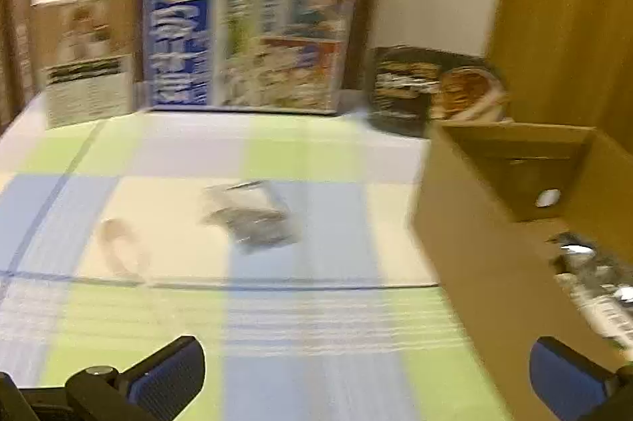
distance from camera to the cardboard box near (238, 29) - 61.3 cm
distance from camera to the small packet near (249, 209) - 51.9 cm
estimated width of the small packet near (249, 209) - 8.3 cm
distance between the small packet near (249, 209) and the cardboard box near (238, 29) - 26.4 cm
